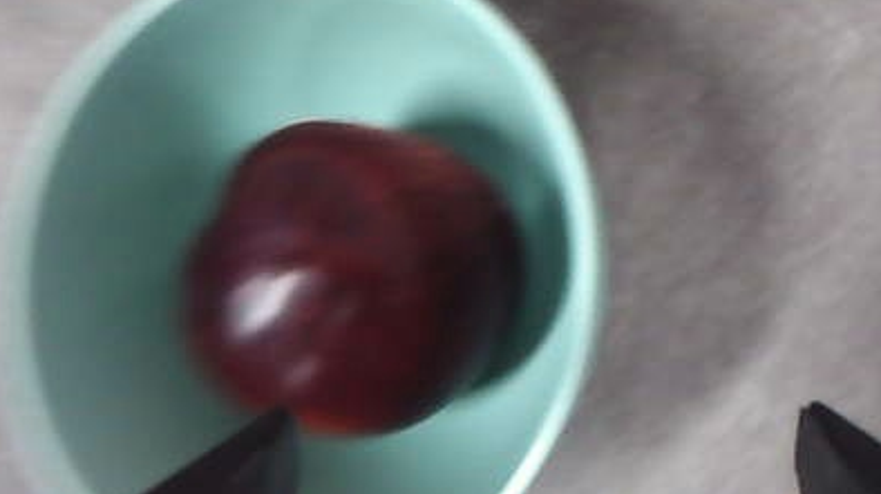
Question: Panning which way, right or left, would be a mistake if you want the bowl at pixel (77, 179) centred in the shot?
Answer: right

Question: When the bowl at pixel (77, 179) is dragged toward the photo's centre, which side of it trails, right or left?
Answer: left

